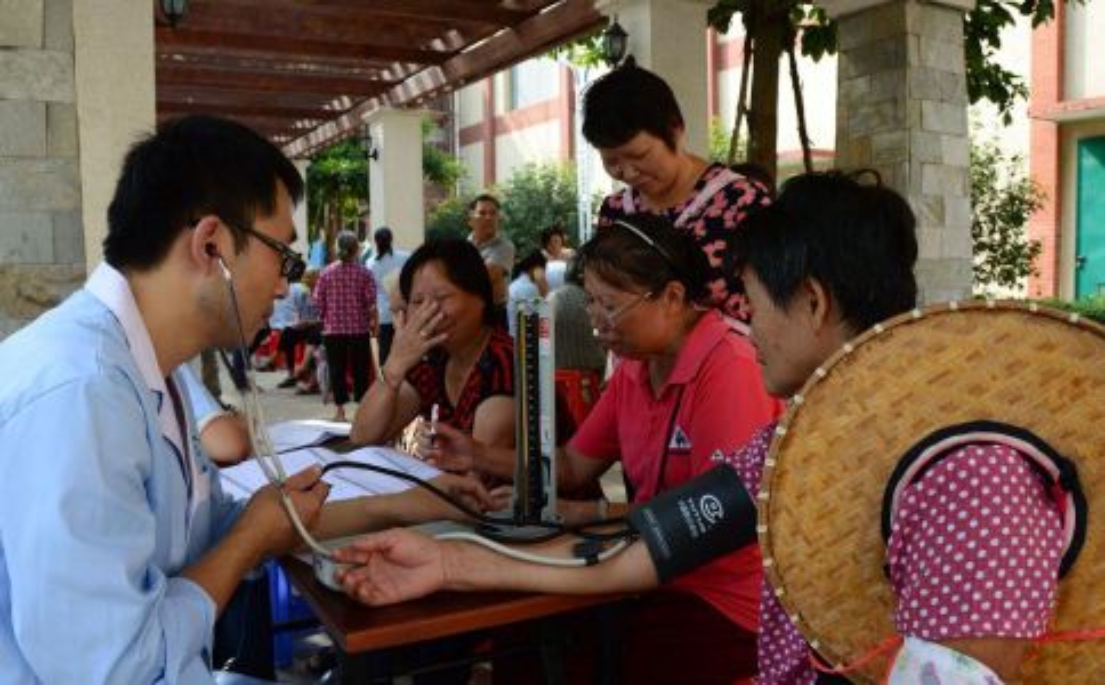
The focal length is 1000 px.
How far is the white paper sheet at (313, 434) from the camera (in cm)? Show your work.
Edge pixels: (269, 438), (350, 425)
Actual size ≈ 25.3 cm
Size in pixels = √((350 - 269)² + (438 - 425)²) = 82 px
Depth = focal length · actual size / size in pixels = 1000 · 25.3 / 82 = 308.5 cm
